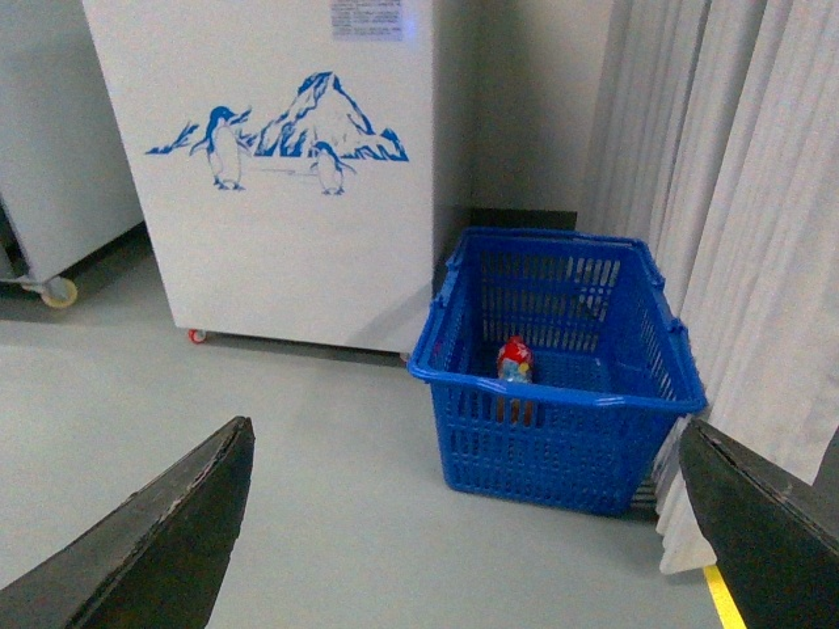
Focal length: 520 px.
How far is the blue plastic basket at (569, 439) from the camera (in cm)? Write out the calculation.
Actual span ≈ 33.5 cm
Edges: (417, 345), (702, 390)
Apparent span = sqrt((702 - 417)^2 + (390 - 345)^2) = 289 px
Distance from the camera = focal length * actual span / apparent span = 520 * 33.5 / 289 = 60.3 cm
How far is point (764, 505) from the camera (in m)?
0.078
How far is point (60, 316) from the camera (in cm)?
113.6
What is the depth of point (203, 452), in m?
0.086
